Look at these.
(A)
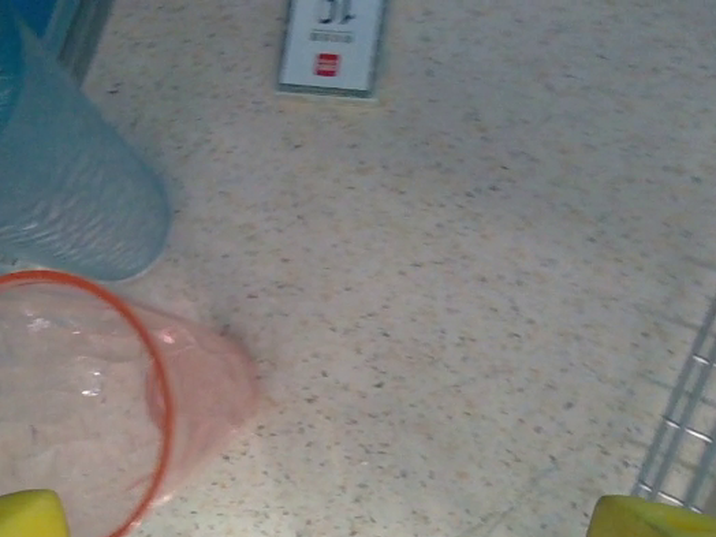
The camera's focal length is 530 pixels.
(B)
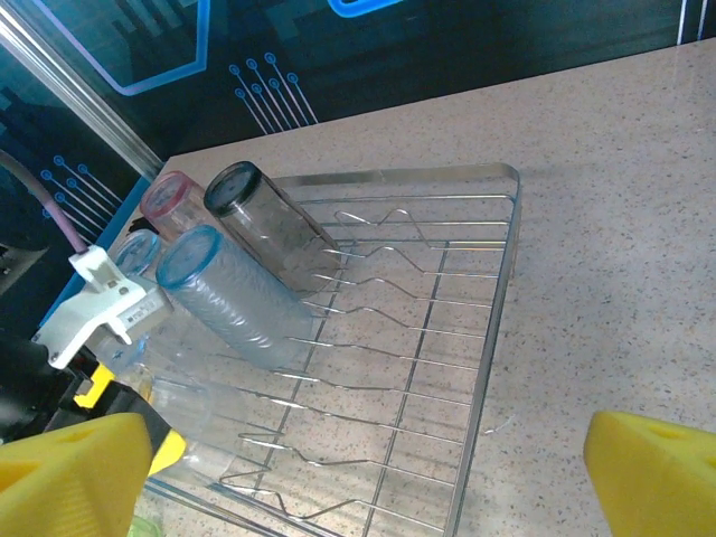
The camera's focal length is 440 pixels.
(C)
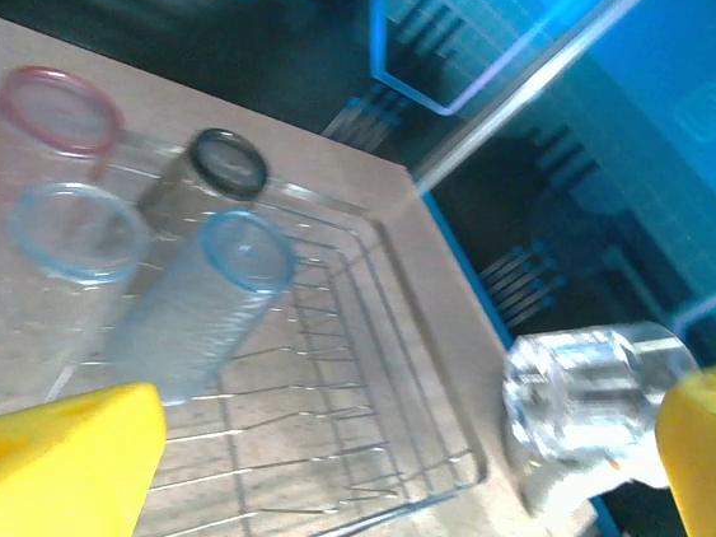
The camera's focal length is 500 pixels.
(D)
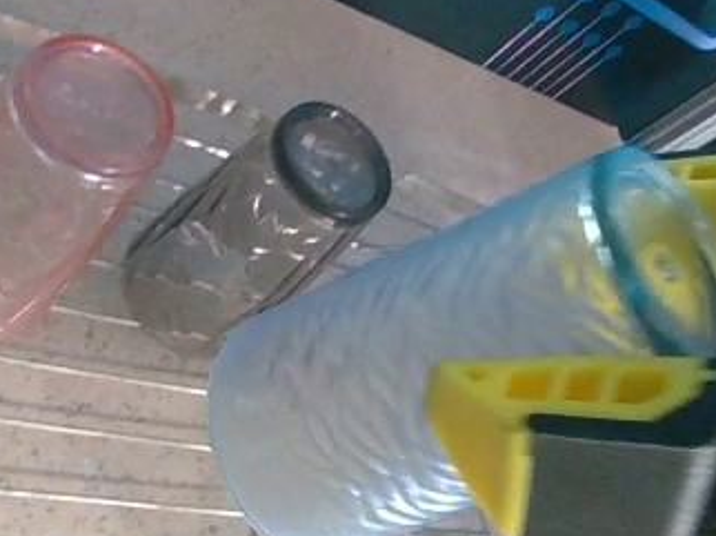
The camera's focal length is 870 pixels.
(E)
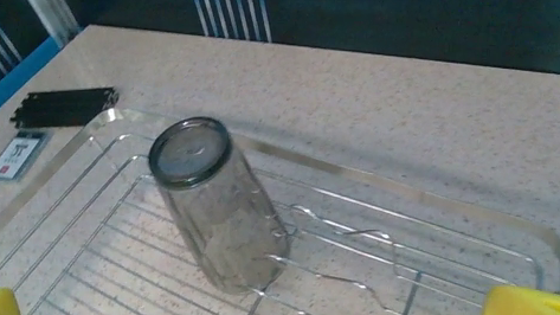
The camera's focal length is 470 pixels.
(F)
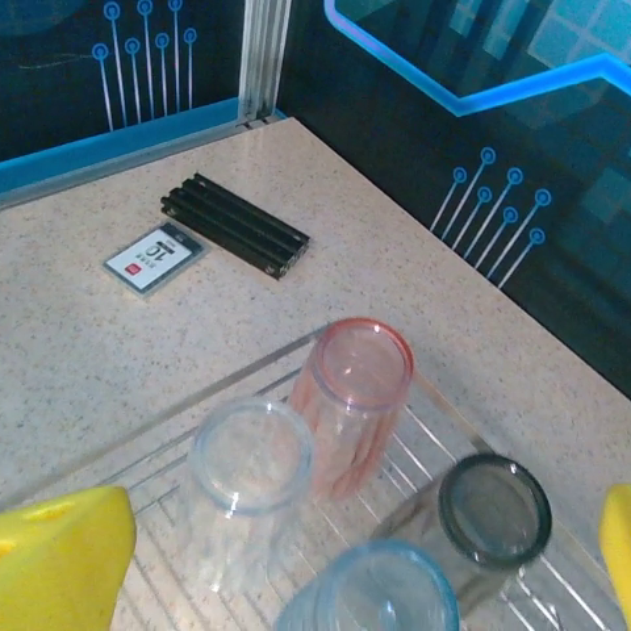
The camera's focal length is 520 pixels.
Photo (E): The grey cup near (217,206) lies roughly 22.4 cm from the fingertips.
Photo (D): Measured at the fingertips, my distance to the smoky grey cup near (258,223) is 28.7 cm.
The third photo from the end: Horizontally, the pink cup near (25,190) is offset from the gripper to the left.
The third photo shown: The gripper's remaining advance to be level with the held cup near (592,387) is 13.9 cm.
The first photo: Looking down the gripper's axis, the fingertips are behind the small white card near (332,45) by 24.1 cm.
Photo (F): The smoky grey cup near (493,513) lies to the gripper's right.
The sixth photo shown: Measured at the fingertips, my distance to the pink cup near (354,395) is 19.1 cm.
